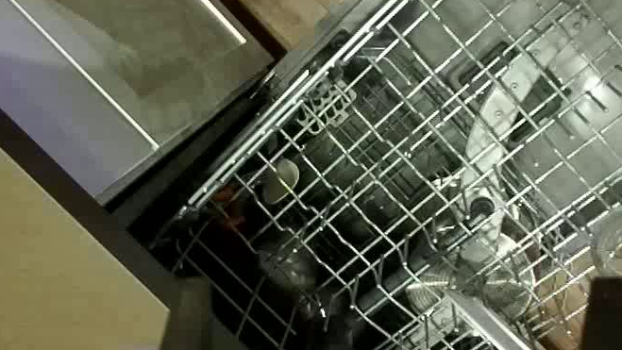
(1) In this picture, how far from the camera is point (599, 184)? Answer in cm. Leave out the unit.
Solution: 77.3
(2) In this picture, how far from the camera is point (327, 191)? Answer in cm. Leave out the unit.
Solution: 87.8
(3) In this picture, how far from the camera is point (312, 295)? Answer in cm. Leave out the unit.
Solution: 88.4
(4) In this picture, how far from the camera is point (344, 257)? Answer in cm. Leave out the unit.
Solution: 87.8
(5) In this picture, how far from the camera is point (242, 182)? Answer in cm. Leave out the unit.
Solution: 95.3
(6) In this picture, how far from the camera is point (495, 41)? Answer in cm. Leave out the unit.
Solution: 110.6
